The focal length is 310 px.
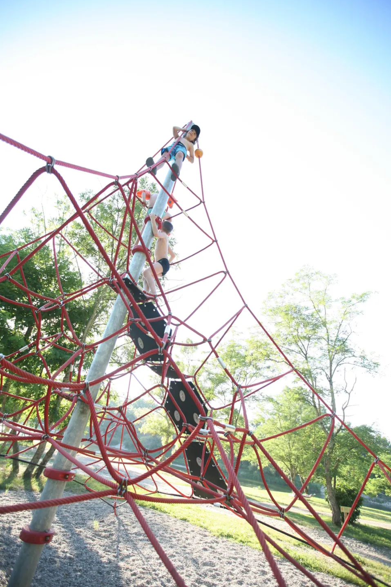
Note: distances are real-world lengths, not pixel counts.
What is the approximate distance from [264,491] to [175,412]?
2184 centimetres

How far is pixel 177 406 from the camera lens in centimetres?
391

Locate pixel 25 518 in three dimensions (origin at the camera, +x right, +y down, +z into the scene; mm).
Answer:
(-2811, 3729, 5127)

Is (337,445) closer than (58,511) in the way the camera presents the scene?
No

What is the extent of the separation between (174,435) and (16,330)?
15.3 meters

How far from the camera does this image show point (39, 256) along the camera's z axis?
974 centimetres

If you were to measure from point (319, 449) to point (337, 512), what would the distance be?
2.01 metres

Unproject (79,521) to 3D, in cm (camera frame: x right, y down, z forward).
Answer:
(-206, 403, 547)

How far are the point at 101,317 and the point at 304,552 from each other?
806 centimetres

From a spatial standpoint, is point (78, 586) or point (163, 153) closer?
point (78, 586)

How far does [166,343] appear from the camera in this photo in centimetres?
320

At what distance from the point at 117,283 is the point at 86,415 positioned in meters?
1.24

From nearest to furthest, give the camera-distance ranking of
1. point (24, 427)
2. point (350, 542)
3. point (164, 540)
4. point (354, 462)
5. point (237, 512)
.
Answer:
point (237, 512)
point (24, 427)
point (164, 540)
point (350, 542)
point (354, 462)

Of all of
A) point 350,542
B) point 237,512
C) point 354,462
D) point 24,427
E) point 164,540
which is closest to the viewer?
point 237,512

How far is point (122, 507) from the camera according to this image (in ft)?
22.3

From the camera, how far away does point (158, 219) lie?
385cm

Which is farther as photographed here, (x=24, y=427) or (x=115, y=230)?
(x=115, y=230)

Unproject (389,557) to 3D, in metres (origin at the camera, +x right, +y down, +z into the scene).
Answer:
(5.11, 6.95, 8.07)

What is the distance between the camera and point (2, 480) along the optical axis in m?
7.67

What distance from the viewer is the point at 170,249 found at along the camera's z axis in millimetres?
4516

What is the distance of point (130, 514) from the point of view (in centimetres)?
631

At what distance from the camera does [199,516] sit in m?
7.53

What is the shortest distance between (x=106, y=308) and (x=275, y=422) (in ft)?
41.8
